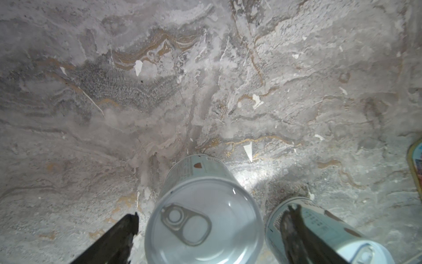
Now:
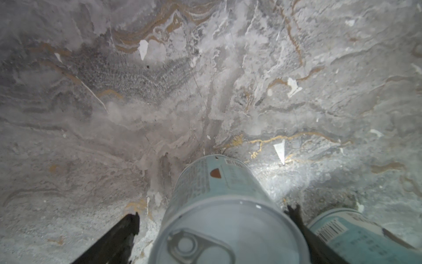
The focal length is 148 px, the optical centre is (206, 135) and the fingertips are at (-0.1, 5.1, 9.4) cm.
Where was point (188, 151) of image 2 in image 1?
[174, 151]
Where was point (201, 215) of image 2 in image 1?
[187, 192]
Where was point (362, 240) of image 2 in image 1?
[308, 217]
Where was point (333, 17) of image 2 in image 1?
[283, 51]
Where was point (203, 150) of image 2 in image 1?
[187, 150]
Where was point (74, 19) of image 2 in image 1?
[80, 40]
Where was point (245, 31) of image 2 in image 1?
[219, 58]
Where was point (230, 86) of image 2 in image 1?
[209, 99]
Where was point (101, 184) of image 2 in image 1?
[96, 181]
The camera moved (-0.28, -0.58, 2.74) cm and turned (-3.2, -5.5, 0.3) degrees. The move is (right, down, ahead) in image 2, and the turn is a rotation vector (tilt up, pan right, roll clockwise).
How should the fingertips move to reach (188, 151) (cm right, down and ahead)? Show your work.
In image 1: (174, 151)
Lens distortion: small
Corrected for the turn = (174, 151) rotated by (3.2, 5.5, -0.3) degrees = (189, 143)
Parallax in y = 143 − 151 = -8 px, too small to triangulate
Estimated depth ≈ 12.2 cm
Right of the camera = (x − centre x) × depth / focal length = (188 − 206) × 12.2 / 148 = -1.5 cm
Down from the camera = (y − centre y) × depth / focal length = (151 − 135) × 12.2 / 148 = 1.3 cm
From the fingertips = (right, down, depth) − fingertips = (-1.5, 1.3, 12.2) − (-0.1, 5.1, 9.4) = (-1.4, -3.8, 2.8) cm
Between the fingers? no
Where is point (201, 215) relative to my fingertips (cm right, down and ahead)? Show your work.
In image 1: (187, 192)
Lens distortion: small
Corrected for the turn = (187, 192) rotated by (3.2, 5.5, -0.3) degrees = (202, 182)
Parallax in y = 182 − 215 = -33 px
Pixels from centre = 182 − 135 = 47 px
Depth = (focal length × move down − pixels from centre × move ahead) / parallax = (148 × (-0.58) − 47 × 2.74) / (-33) = (-85.84 − 128.78) / (-33) = -214.62 / (-33) = 6.5 cm
Right of the camera ≈ -0.2 cm
Down from the camera ≈ 3.3 cm
From the fingertips = (right, down, depth) − fingertips = (-0.2, 3.3, 6.5) − (-0.1, 5.1, 9.4) = (-0.1, -1.8, -2.9) cm
Between the fingers? no
